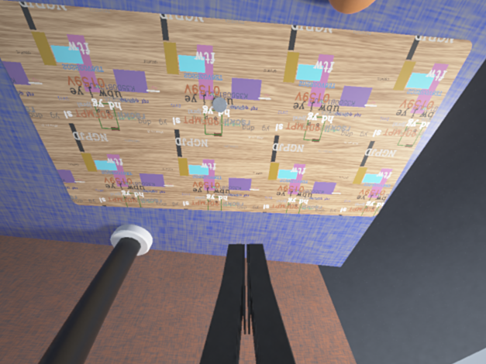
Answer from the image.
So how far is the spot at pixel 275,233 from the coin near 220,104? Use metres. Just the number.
0.33

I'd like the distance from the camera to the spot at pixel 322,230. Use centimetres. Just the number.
47

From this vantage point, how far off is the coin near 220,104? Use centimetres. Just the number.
32

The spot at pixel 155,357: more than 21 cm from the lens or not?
yep

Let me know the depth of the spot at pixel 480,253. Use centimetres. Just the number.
180

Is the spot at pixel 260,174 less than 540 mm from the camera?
yep

